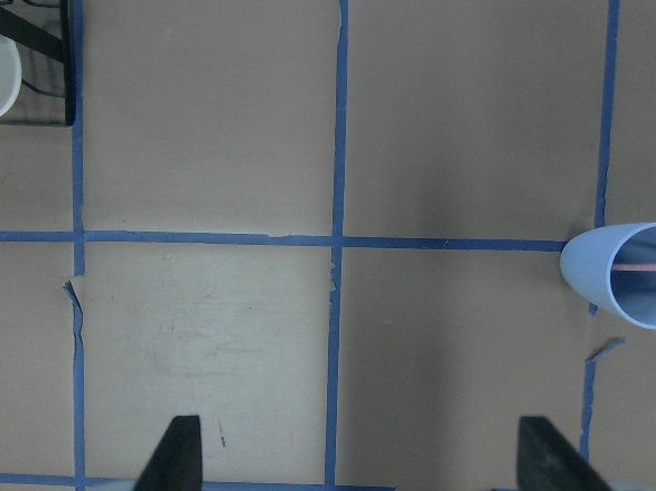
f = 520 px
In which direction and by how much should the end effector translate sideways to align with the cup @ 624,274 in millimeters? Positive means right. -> +267
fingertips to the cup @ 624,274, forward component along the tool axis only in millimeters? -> 317
